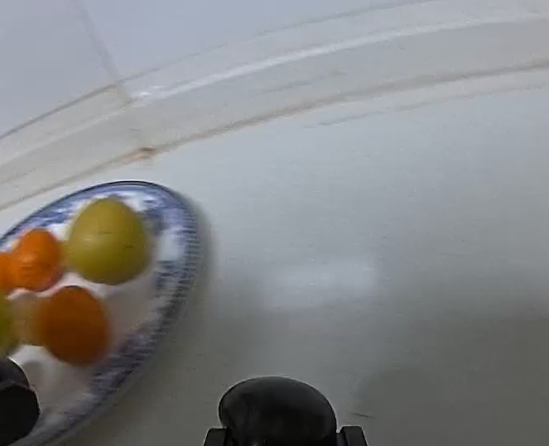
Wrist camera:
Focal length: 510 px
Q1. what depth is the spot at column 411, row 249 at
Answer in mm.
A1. 244 mm.

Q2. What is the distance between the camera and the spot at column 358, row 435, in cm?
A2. 11 cm.

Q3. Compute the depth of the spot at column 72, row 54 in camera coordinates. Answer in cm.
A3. 36 cm.

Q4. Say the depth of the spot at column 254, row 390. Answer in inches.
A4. 4 in.

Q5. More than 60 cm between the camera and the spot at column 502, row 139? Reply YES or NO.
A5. NO.

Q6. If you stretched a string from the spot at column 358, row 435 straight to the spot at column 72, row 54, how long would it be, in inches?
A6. 14 in.

